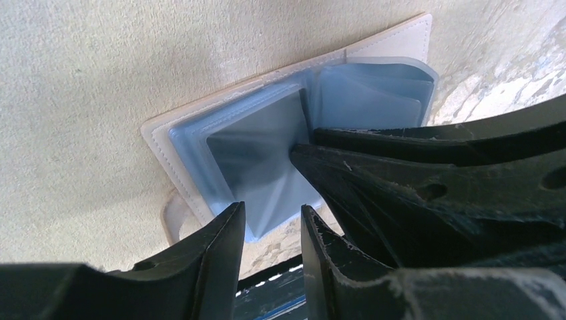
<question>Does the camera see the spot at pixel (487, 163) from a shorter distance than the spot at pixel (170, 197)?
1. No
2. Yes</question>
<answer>2.</answer>
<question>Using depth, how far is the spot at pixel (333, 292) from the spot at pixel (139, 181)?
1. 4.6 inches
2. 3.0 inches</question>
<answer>1.</answer>
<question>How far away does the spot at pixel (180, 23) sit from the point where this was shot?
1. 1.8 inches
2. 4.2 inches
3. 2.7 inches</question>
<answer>2.</answer>
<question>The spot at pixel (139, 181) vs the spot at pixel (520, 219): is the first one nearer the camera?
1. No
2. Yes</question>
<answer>1.</answer>
